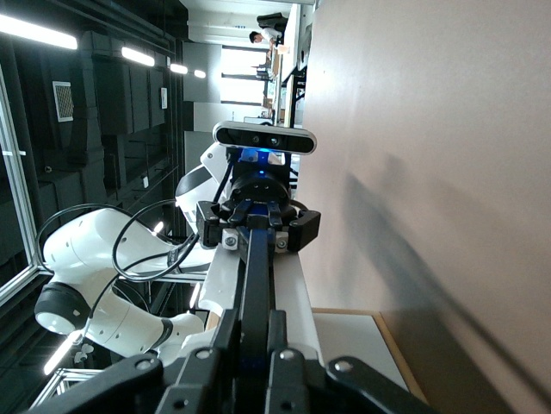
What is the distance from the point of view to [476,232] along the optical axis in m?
0.240

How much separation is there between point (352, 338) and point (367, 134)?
303 mm

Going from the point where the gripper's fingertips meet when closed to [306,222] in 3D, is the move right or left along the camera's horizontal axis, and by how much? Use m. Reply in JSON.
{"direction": "right", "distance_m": 0.036}

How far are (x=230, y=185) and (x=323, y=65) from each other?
28.65 inches

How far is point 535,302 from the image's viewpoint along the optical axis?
0.185 meters

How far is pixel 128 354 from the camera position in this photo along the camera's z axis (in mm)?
791

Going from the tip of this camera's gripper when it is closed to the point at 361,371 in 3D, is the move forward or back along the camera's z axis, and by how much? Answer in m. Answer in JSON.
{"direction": "back", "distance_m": 0.056}

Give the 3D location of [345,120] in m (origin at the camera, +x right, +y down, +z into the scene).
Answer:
(0.132, -0.172, 0.649)

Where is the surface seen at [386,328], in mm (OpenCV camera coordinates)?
(123, 136, 376)

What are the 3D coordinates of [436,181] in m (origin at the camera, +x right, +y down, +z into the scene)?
(0.143, -0.024, 0.300)

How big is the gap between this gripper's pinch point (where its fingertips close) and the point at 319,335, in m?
0.211

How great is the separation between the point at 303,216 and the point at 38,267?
5.325 ft

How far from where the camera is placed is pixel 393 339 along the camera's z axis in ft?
1.197

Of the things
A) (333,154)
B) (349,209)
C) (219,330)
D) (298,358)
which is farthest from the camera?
(333,154)

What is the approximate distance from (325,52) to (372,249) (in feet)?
2.283

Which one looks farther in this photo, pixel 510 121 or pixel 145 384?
pixel 510 121

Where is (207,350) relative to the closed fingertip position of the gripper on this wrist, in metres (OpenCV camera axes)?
(-0.014, -0.008, -0.043)

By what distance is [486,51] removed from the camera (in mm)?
240

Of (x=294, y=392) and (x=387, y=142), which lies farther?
(x=387, y=142)

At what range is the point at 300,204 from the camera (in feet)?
1.203

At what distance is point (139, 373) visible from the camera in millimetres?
105

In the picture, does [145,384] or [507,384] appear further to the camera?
[507,384]

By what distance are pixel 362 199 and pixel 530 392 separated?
350 millimetres

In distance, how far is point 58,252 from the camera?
621 millimetres

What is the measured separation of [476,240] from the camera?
239 millimetres

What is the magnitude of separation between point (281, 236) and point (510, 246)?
0.162 m

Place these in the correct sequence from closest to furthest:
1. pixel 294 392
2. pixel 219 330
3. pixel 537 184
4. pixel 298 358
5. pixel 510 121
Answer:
pixel 294 392 → pixel 298 358 → pixel 219 330 → pixel 537 184 → pixel 510 121
